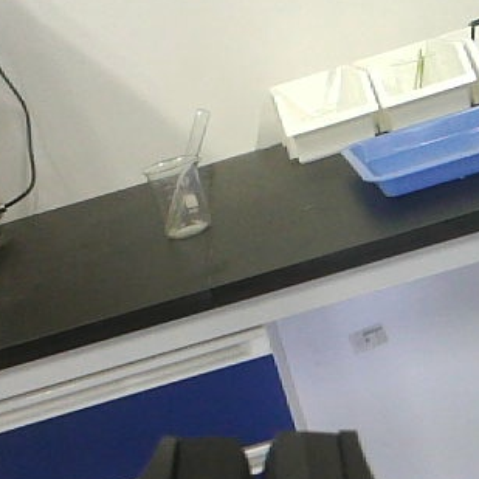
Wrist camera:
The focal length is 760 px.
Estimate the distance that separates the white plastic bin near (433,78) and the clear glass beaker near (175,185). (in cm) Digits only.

53

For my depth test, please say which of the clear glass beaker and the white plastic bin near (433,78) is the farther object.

white plastic bin

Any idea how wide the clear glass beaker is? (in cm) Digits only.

6

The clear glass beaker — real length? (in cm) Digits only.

11

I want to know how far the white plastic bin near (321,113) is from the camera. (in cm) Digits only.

143

